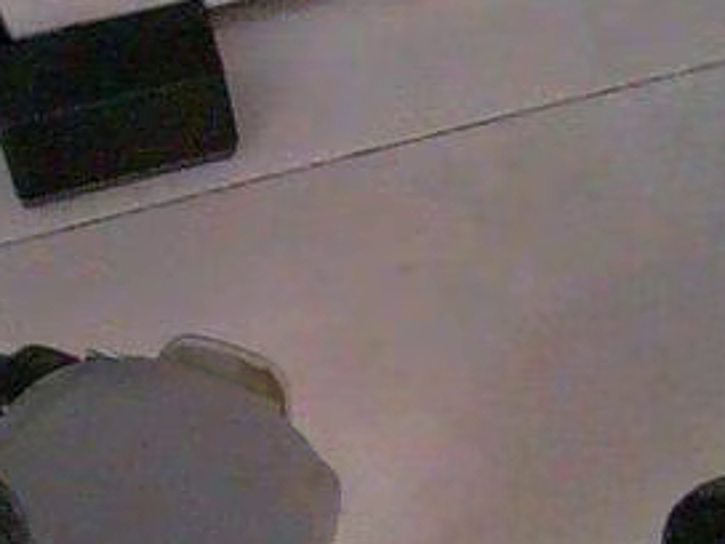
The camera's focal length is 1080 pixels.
What's the distance to the point at column 494, row 542 from the camera position? Roughly is fine. Spell it out. -> Five hundred sixteen millimetres.
How far from the point at column 587, row 254 is the point at column 627, row 108? Roughly is fine. Spell it out. -> Seventy-seven millimetres.
Please determine how far apart the point at column 459, row 81 and the point at column 393, row 374 are. Roughly is fine. Spell it out. -> One hundred forty-nine millimetres.
How far away does the point at column 579, row 358 sit from the point where this was shot? Roughly is fine. Spell it out. -> Five hundred thirty-eight millimetres.
Given 1000 millimetres, is the point at column 459, row 81 nearer the camera than that? -> Yes.
